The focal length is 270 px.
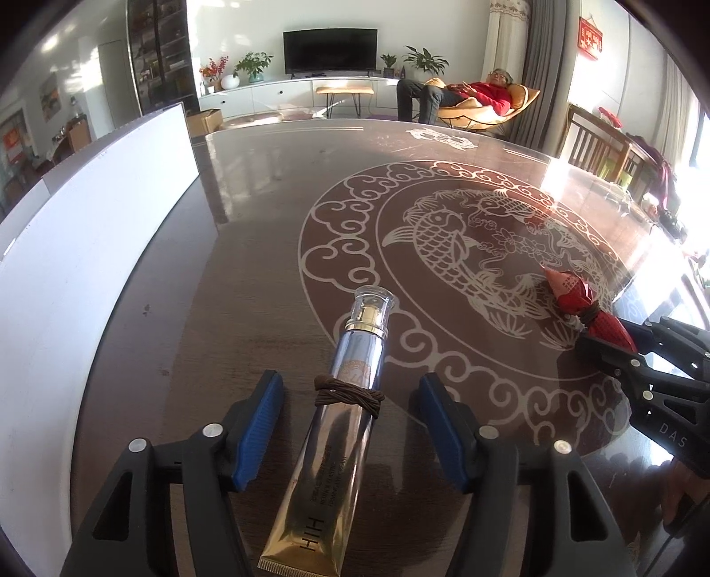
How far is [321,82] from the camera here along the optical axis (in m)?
1.87

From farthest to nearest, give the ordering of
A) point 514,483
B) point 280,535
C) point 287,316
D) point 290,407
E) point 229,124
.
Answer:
point 229,124, point 287,316, point 290,407, point 280,535, point 514,483

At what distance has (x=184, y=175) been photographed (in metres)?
0.24

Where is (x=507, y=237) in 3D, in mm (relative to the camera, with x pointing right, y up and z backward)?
(138, 61, -201)

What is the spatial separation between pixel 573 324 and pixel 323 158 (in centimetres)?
29.9

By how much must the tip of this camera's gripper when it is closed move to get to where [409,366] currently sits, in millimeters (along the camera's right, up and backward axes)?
(31, 6, -2)

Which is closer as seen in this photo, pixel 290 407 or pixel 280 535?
pixel 280 535

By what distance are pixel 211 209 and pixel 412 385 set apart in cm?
22.7

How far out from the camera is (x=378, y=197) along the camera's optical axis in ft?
0.74

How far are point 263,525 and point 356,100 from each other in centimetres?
273.2

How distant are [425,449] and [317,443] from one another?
0.05 meters

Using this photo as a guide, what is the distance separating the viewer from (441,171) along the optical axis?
0.27m

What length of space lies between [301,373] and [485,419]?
9.4cm

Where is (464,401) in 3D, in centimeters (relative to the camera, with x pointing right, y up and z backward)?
(5.8, -4.6, -12.0)

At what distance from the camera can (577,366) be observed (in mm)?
128

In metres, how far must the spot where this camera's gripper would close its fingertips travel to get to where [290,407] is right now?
0.03

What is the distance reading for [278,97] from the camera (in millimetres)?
1980

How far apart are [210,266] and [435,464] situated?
183 millimetres

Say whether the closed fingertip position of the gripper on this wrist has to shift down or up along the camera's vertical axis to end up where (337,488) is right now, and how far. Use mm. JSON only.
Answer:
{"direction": "down", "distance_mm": 31}

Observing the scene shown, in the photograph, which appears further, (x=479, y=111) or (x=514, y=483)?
(x=479, y=111)

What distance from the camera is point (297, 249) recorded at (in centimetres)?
18.3

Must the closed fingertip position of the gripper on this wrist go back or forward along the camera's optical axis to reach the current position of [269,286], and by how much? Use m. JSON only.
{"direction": "forward", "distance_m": 0.033}

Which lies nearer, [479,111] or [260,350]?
[260,350]

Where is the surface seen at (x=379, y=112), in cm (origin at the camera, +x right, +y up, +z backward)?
(29.7, 183.3, -208.2)

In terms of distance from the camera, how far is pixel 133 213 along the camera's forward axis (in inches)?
6.38

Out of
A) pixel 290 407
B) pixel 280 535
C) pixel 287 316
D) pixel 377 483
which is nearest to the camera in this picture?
pixel 280 535

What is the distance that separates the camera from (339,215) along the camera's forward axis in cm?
20.8
